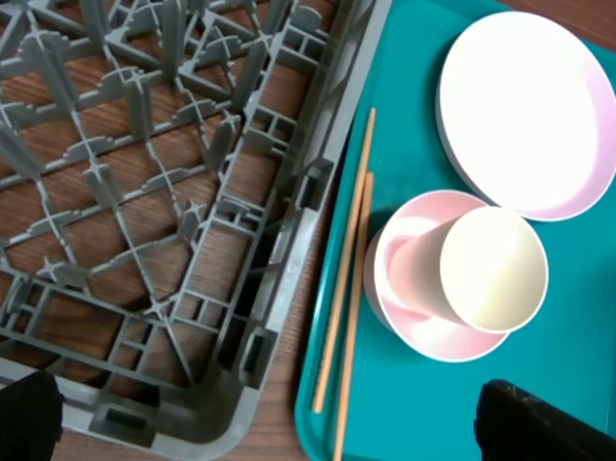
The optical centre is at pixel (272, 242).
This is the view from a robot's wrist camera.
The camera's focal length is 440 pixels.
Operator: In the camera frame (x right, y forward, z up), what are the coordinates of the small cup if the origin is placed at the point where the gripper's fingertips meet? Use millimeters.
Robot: (120, 167, 18)
